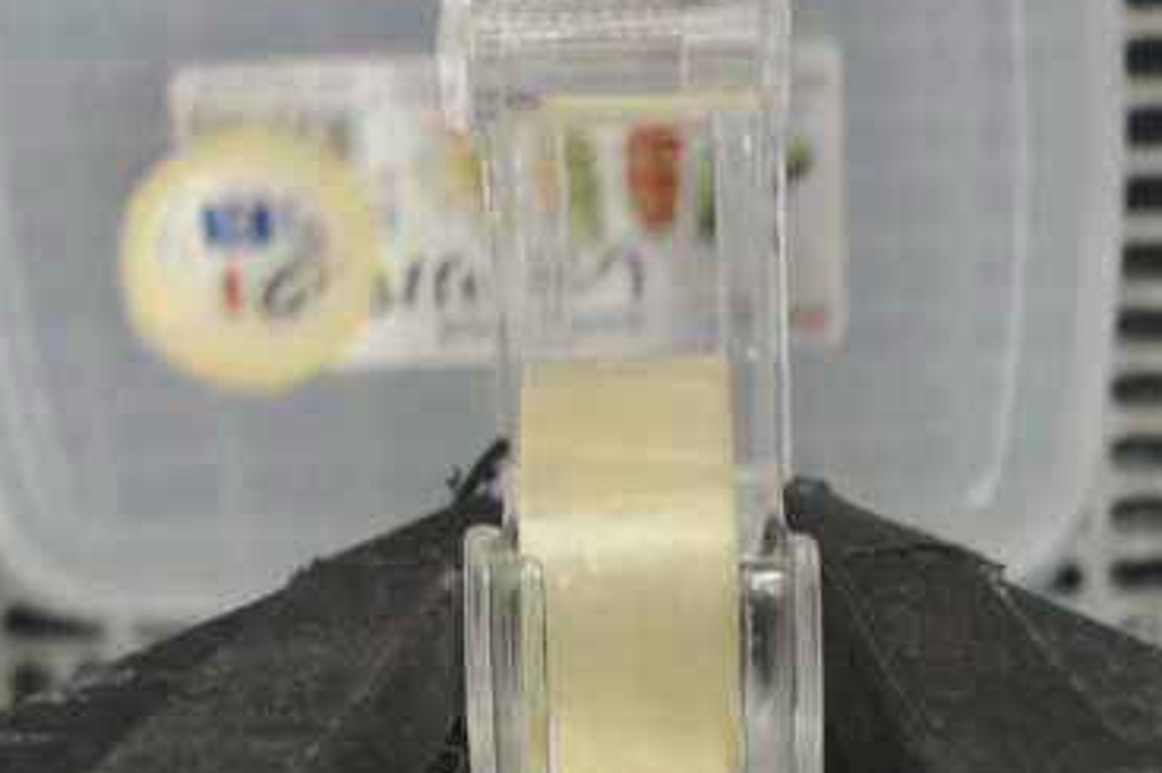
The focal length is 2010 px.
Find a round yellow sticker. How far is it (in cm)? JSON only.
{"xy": [251, 228], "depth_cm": 34.8}
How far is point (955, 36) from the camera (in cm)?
35.1
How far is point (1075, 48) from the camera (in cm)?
34.8
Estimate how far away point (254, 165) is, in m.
0.34
